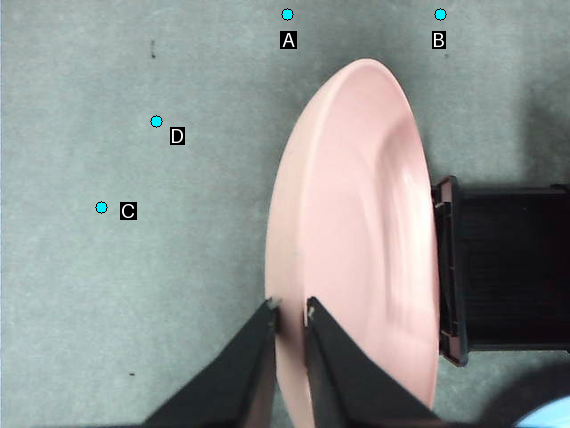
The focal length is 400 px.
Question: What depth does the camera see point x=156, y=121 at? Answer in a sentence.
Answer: The distance from the camera to point x=156, y=121 comes out to 12.8 inches.

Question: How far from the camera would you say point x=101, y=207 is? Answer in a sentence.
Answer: From the viewpoint of this photo, point x=101, y=207 is 12.4 inches away.

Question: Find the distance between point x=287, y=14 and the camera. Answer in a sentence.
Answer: The distance between the lens and point x=287, y=14 is 13.1 inches.

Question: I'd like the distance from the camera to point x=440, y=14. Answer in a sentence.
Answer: The z-distance from the camera to point x=440, y=14 is 12.9 inches.

